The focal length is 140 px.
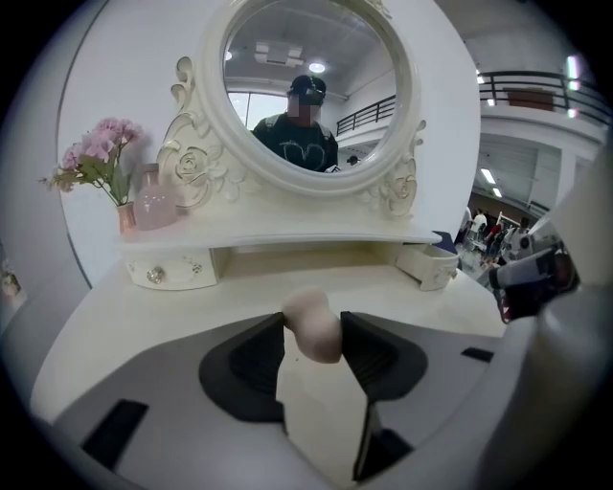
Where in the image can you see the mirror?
(307, 86)

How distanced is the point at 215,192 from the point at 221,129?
0.391 ft

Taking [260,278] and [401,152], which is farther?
[401,152]

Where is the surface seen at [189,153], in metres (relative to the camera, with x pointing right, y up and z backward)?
(-0.217, 0.162, -0.190)

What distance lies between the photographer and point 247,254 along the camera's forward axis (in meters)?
0.312

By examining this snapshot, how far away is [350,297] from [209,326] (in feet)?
0.723

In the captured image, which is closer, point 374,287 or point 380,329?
point 380,329

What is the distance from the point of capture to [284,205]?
30.3 centimetres

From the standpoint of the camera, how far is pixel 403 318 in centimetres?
19.7

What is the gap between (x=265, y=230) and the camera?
219 mm

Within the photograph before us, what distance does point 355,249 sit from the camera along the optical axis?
409 mm

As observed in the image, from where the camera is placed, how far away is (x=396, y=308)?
0.217 metres

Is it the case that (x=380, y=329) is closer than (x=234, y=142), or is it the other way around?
(x=380, y=329)

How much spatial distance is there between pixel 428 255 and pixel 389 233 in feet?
0.692

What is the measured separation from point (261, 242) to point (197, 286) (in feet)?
0.441

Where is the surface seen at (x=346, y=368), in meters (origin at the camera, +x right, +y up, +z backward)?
(0.041, -0.142, -0.130)

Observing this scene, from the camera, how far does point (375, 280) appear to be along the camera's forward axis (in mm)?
286

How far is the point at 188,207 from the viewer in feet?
0.776
